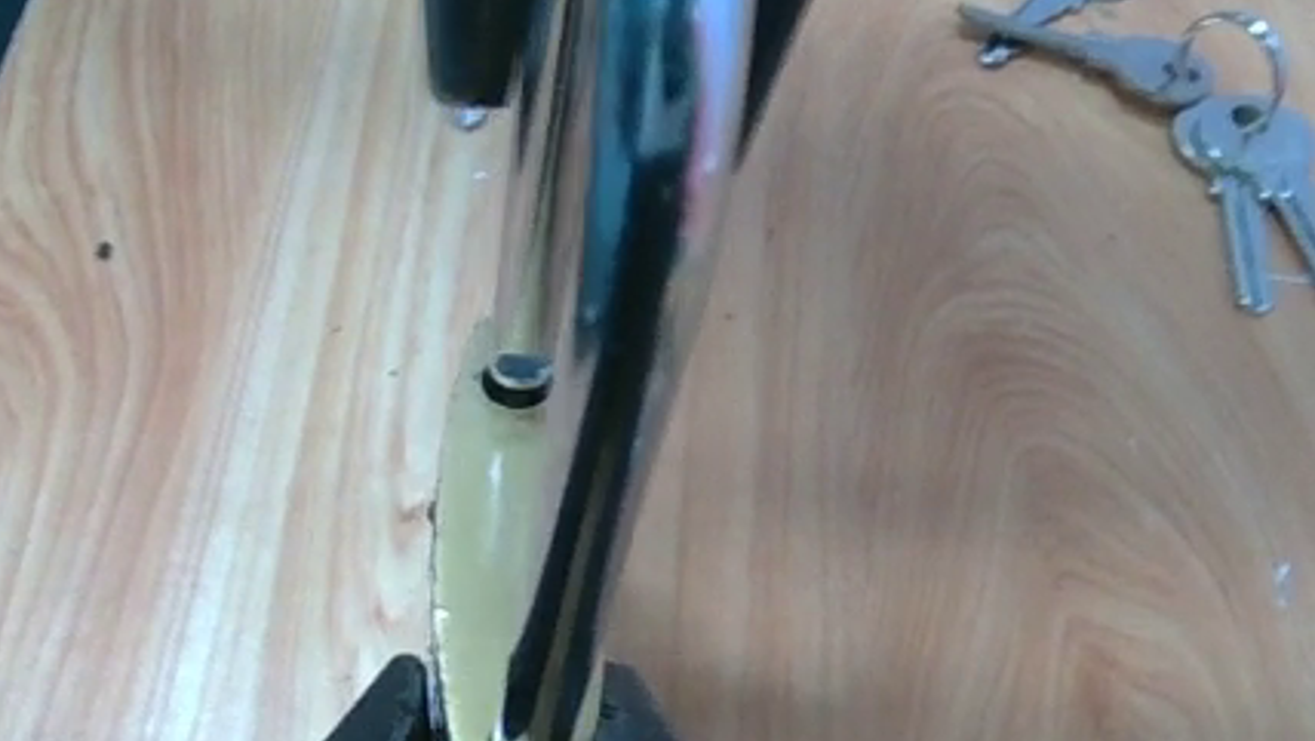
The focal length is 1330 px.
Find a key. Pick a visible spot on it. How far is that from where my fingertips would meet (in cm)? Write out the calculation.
Where the fingertips would meet: at (518, 699), depth ≈ 14.9 cm
Key: at (1141, 63), depth ≈ 22.1 cm
Forward = object depth − fingertip depth = 22.1 − 14.9 = 7.2 cm
Right of the fingertips ≈ 10.2 cm
Down from the fingertips ≈ -9.7 cm
Total distance = √(forward² + right² + down²) = √(7.2² + 10.2² + (-9.7)²) = 15.8 cm
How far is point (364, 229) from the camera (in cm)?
20.4
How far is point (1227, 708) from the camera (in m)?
0.167
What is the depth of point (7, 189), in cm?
20.8
